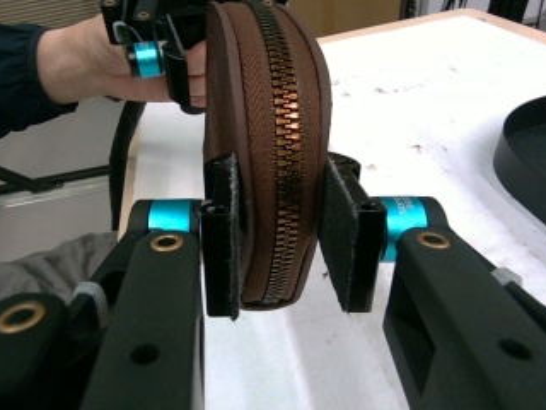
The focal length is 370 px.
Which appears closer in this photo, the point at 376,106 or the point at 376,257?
the point at 376,257

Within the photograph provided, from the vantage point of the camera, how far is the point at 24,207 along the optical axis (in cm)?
147.1

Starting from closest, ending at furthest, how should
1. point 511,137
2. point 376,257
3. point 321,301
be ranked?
point 376,257, point 321,301, point 511,137

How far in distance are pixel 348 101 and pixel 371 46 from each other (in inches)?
6.60

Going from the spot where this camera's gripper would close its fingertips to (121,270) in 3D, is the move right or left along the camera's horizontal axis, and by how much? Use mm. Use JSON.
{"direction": "left", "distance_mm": 33}

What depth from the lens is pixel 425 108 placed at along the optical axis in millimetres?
388

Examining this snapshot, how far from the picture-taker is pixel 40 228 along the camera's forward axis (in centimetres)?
136.1

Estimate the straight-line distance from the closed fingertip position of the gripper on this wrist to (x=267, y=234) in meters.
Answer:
0.005

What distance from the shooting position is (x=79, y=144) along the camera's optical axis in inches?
69.15

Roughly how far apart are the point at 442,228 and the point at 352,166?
32mm

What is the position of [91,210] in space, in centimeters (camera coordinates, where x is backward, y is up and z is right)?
(-140.4, -2.4, -71.1)

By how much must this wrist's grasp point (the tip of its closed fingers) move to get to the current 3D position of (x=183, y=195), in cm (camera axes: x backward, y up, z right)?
(-20.8, 1.5, -8.0)

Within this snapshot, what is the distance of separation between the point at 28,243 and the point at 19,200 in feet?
1.038

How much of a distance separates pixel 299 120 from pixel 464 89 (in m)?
0.376

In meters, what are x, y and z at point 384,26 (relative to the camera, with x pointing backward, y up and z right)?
(-0.618, 0.293, 0.182)

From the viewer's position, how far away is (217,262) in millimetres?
85

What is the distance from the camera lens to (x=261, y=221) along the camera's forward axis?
10.8cm

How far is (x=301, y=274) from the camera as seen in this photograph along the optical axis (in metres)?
0.128

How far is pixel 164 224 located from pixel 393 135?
309 millimetres

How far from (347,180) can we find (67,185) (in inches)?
67.92

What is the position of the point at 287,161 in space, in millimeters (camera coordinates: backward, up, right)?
(-105, 12, 4)

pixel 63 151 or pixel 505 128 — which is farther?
pixel 63 151

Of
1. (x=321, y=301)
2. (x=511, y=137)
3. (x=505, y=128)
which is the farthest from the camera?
(x=511, y=137)

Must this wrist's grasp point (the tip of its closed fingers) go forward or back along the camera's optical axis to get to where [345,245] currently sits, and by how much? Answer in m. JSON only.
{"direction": "back", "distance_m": 0.020}

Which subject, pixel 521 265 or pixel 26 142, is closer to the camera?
pixel 521 265

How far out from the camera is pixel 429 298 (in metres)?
0.067

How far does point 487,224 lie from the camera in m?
0.261
